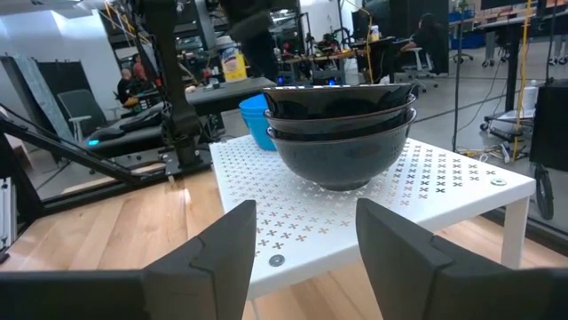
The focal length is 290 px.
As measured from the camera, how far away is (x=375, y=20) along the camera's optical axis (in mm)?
3792

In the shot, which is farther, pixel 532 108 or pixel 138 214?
pixel 532 108

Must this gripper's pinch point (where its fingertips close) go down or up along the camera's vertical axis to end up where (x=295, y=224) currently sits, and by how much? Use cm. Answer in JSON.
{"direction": "down", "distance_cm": 2.6}

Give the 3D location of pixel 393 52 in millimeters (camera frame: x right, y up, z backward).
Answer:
(1381, 1356, -3518)

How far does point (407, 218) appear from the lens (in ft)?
0.626

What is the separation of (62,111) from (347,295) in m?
4.489

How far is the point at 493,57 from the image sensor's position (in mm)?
4182

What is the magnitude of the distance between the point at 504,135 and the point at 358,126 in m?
2.984

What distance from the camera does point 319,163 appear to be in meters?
0.202

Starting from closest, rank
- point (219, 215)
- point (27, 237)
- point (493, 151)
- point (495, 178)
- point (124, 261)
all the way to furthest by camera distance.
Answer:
point (495, 178) < point (124, 261) < point (219, 215) < point (27, 237) < point (493, 151)

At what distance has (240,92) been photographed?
1.066 m

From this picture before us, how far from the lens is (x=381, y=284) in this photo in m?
0.085

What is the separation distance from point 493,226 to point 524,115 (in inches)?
110.06

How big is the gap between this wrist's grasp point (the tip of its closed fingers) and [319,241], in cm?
8.3

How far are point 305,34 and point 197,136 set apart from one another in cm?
377.5

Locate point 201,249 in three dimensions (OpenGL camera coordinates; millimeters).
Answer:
(-19, -20, -66)

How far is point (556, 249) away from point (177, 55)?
2.334 feet

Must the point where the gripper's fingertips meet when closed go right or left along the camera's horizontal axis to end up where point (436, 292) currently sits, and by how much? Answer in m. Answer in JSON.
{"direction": "right", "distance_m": 0.022}

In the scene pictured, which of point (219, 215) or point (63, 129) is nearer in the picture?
point (219, 215)

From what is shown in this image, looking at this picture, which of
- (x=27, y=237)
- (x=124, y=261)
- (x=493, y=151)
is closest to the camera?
(x=124, y=261)

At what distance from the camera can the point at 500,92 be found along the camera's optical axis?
11.345ft

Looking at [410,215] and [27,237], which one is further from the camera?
[27,237]

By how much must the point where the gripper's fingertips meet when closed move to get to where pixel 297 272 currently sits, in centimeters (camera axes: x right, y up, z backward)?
(-0.1, -4.6, -5.9)

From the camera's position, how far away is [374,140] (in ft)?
0.616

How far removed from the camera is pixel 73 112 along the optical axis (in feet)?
12.028

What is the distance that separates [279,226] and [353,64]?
4.152m

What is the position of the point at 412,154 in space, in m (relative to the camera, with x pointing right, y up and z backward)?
(0.129, 0.008, -0.282)
